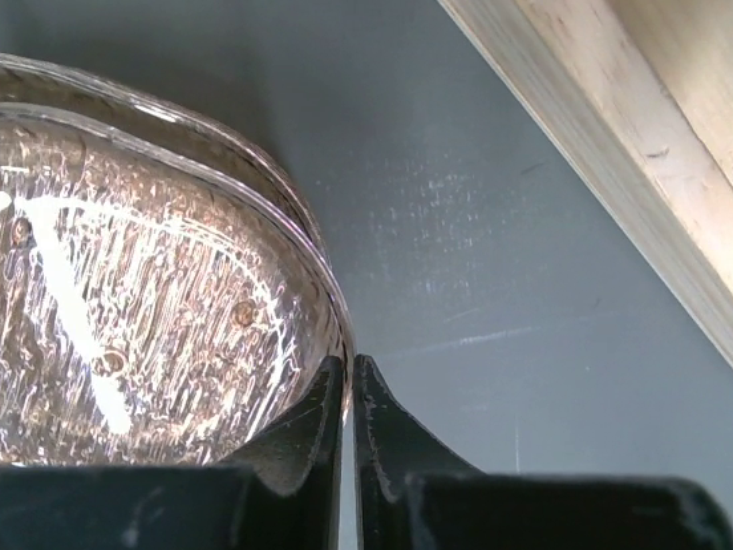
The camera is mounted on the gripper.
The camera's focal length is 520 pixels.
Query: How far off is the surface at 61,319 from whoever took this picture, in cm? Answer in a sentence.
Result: The camera is separated from the surface at 61,319 by 16 centimeters.
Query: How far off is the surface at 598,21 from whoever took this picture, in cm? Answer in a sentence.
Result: The camera is separated from the surface at 598,21 by 13 centimeters.
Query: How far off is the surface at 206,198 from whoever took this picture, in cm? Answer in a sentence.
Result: The camera is separated from the surface at 206,198 by 15 centimeters.
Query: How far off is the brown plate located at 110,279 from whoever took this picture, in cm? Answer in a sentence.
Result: The camera is separated from the brown plate located at 110,279 by 16 centimeters.
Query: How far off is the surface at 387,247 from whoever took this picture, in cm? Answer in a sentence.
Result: The camera is separated from the surface at 387,247 by 20 centimeters.
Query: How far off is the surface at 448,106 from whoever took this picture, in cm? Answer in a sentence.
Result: The camera is separated from the surface at 448,106 by 18 centimeters.
